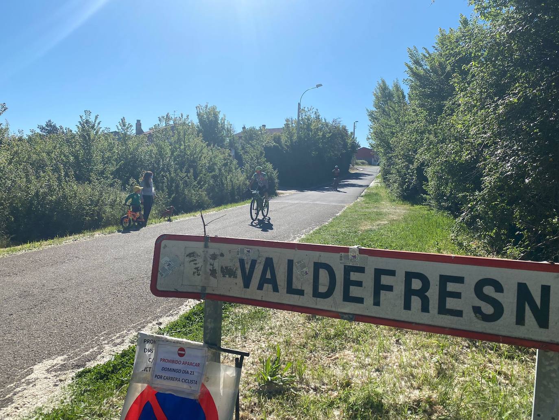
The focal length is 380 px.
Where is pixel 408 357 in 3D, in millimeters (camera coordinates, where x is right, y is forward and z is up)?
(1173, 3439, -1337)

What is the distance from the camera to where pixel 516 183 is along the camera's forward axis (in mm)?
5395

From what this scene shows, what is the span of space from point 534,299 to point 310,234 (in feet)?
26.9

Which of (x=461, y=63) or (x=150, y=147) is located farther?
(x=150, y=147)

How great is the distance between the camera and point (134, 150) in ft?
60.5

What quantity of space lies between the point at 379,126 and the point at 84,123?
21.5 m

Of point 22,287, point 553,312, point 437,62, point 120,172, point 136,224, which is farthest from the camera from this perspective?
point 120,172

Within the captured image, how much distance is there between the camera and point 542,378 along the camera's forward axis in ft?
6.60

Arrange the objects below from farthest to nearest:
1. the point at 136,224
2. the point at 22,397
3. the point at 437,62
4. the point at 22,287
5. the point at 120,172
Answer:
the point at 120,172
the point at 437,62
the point at 136,224
the point at 22,287
the point at 22,397

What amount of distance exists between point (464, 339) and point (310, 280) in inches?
99.3

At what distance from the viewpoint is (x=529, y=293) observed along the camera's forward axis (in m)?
1.97

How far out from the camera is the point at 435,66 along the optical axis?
15570 mm

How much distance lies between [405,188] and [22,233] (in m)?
17.8

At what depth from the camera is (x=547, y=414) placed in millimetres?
1996

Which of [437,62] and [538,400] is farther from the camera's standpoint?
[437,62]

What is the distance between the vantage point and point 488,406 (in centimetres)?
261

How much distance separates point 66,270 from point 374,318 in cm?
611

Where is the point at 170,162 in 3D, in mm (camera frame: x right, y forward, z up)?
(-5692, 19734, 2459)

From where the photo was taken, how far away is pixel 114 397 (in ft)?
9.34

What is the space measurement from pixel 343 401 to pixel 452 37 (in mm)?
14055

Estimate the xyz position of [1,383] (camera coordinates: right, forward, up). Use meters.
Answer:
(-2.31, 3.14, -1.44)

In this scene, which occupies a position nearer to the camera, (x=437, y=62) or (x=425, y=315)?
(x=425, y=315)

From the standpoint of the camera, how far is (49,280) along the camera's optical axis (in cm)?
596
